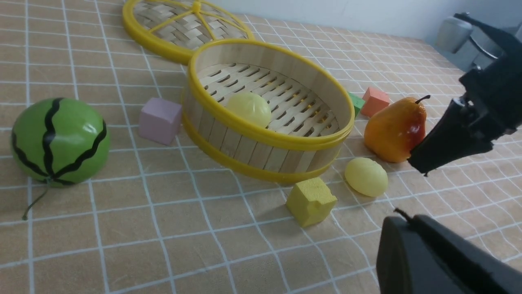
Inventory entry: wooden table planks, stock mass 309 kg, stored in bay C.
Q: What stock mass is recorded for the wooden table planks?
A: 309 kg
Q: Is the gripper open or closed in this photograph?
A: It appears open.
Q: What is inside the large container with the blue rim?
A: The large container's rim is yellow rather than blue, and it holds a pale, rounded object.
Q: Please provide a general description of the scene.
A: A wooden surface holds a large yellow-rimmed container, a striped green ball, several small coloured blocks and a glossy orange fruit-like object. A yellow openwork item lies behind the container, and dark gripper parts are visible along the right side.
Q: I'd like to know the width of the orange-red glossy pear located at (393, 128). Tell me briefly.
A: 7.9 cm, roughly.
